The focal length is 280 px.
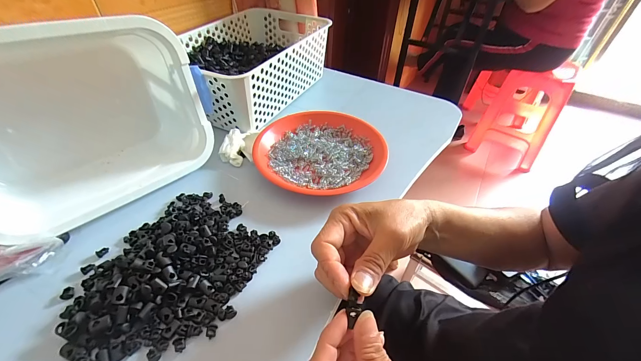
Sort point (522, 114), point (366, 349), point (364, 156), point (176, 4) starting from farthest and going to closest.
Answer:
point (522, 114) → point (176, 4) → point (364, 156) → point (366, 349)

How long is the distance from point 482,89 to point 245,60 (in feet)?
5.104

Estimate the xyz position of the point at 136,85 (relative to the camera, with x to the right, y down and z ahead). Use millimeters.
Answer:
(-275, -142, 421)

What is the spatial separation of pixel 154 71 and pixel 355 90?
1.212 feet

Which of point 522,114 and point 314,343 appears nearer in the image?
point 314,343

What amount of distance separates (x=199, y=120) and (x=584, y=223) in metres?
0.476

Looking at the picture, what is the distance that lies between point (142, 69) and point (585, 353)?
614 millimetres

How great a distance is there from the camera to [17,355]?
9.13 inches

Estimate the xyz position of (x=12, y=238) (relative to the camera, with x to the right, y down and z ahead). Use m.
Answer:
(-0.301, 0.056, 0.276)

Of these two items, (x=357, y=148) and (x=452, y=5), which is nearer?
(x=357, y=148)

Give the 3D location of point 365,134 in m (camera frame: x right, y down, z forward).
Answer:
(0.073, -0.075, 0.455)

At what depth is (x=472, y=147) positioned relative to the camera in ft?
4.890

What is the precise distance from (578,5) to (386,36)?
2.513 feet

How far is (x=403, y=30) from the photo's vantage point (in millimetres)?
1430

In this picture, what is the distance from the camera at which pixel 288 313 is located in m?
0.269

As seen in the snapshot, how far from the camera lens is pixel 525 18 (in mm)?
1087

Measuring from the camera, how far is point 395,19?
1.438 metres

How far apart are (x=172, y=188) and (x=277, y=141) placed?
166 millimetres

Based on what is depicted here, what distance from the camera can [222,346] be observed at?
246 mm

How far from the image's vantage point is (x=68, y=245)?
0.309 m

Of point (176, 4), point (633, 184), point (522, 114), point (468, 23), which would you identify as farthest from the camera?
point (522, 114)

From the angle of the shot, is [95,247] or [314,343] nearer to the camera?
[314,343]

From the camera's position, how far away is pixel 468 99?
1.703m
